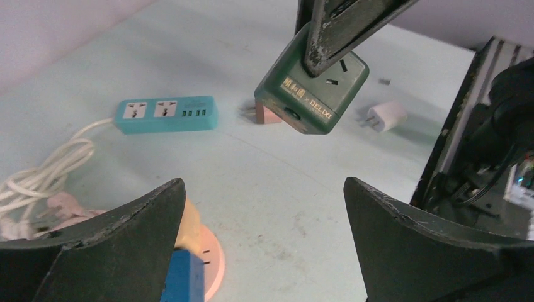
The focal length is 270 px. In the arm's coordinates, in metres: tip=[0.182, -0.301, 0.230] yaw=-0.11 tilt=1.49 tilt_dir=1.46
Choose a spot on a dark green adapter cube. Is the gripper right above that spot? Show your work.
Dark green adapter cube: pixel (308, 100)
Spot straight below the gripper: (268, 268)
Offset right in the picture ~ 0.028 m
Offset up in the picture ~ 0.056 m
Picture right, in the arm's axes = (cos(yaw), sin(yaw)) = (cos(-0.11), sin(-0.11)) = (0.994, -0.110)
Picture up, in the arm's axes = (-sin(yaw), cos(yaw)) = (0.110, 0.994)
Move = offset right * picture right + offset up * picture up = 0.028 * (0.994, -0.110) + 0.056 * (0.110, 0.994) = (0.034, 0.053) m
Target = tip + move = (0.182, -0.301) + (0.034, 0.053) = (0.216, -0.248) m
Length of the move = sqrt(0.034**2 + 0.053**2) = 0.063 m
Lined up (within 0.02 m)? 0.063 >= 0.02, so no
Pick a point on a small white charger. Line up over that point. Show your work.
Small white charger: pixel (386, 114)
Spot straight below the gripper: (268, 268)
Offset right in the picture ~ 0.187 m
Offset up in the picture ~ 0.220 m
Picture right, in the arm's axes = (cos(yaw), sin(yaw)) = (cos(-0.11), sin(-0.11)) = (0.994, -0.110)
Picture up, in the arm's axes = (-sin(yaw), cos(yaw)) = (0.110, 0.994)
Move = offset right * picture right + offset up * picture up = 0.187 * (0.994, -0.110) + 0.220 * (0.110, 0.994) = (0.210, 0.198) m
Target = tip + move = (0.182, -0.301) + (0.210, 0.198) = (0.392, -0.103) m
Length of the move = sqrt(0.210**2 + 0.198**2) = 0.289 m
Lined up before moving (within 0.02 m)? 0.289 >= 0.02, so no
